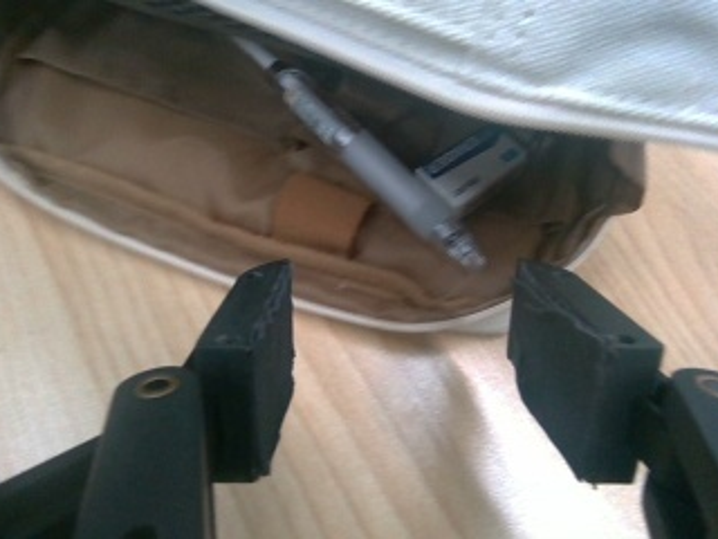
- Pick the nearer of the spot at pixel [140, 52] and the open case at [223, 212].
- The open case at [223, 212]
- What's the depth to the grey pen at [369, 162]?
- Roughly 13.9 centimeters
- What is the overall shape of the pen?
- Long and thin
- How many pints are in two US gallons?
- 16 pints
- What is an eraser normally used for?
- Rubbing out pencil marks
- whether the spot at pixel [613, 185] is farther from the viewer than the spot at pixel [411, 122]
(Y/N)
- N
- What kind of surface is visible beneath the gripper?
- It is a light surface with a wood-grain pattern.
